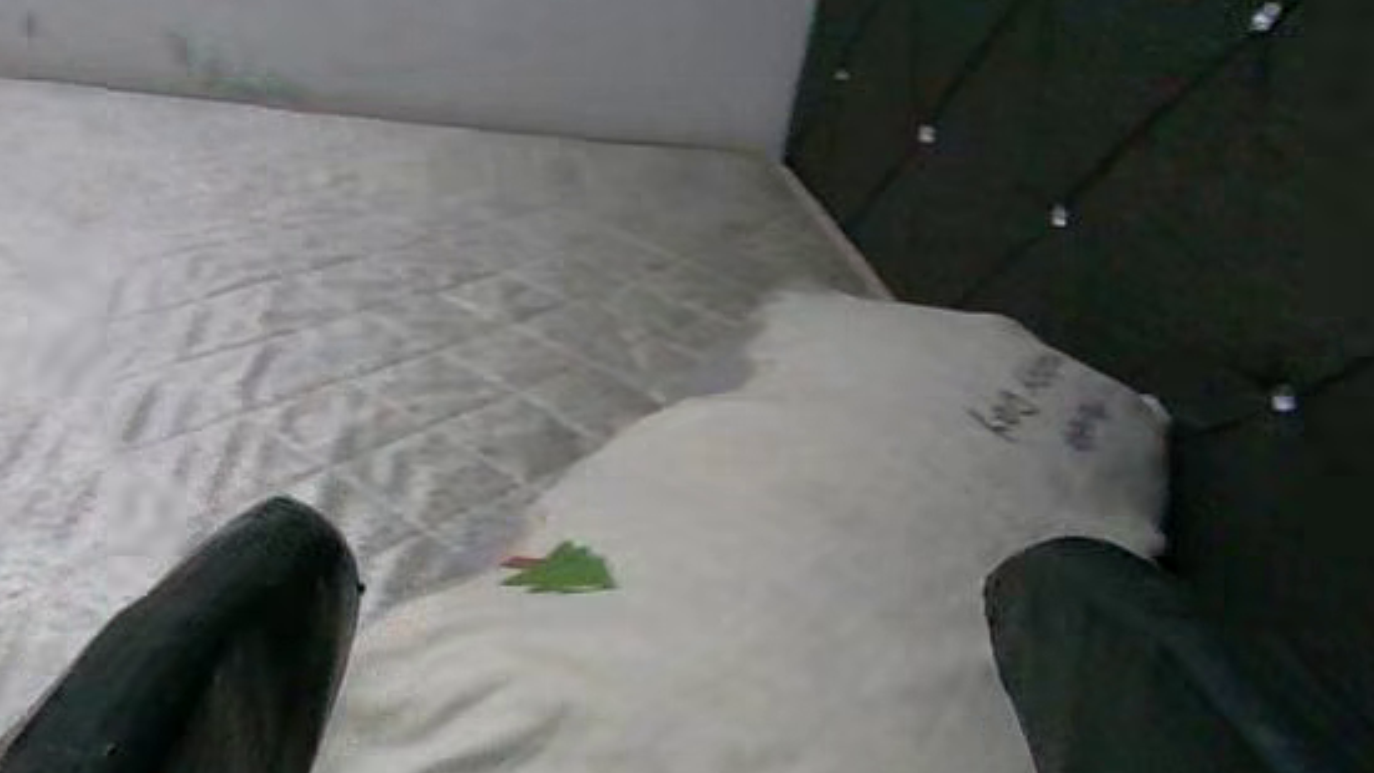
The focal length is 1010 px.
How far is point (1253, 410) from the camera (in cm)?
62.4
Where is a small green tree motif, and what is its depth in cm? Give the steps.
Location: (572, 572)
Opposite edges: (507, 567), (607, 567)
Span in the image = 607 − 507 = 100 px
True span ≈ 4.7 cm
Depth = focal length × true span / span in the image = 1010 × 4.7 / 100 = 47.5 cm
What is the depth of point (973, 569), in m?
0.453
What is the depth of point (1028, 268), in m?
0.852
